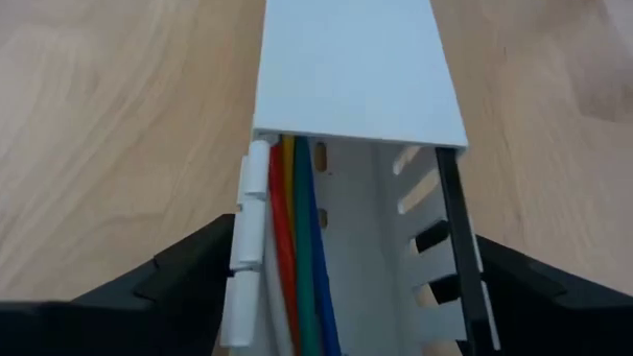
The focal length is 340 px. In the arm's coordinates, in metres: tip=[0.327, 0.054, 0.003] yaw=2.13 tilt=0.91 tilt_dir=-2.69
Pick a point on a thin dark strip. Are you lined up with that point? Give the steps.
Thin dark strip: at (455, 231)
Where the gripper would land if lowered straight down: (329, 236)
Offset right in the image ~ 0.020 m
Offset up in the image ~ -0.014 m
Image right, in the arm's axes = (cos(yaw), sin(yaw)) = (cos(2.13), sin(2.13)) = (-0.531, 0.848)
Image up, in the arm's axes = (-sin(yaw), cos(yaw)) = (-0.848, -0.531)
Move = offset right * image right + offset up * image up = 0.020 * (-0.531, 0.848) + (-0.014) * (-0.848, -0.531) = (0.001, 0.024) m
New position = tip + move = (0.327, 0.054) + (0.001, 0.024) = (0.328, 0.078) m
Distance to move = sqrt(0.001**2 + 0.024**2) = 0.024 m
Lined up (within 0.02 m)? 0.024 >= 0.02, so no
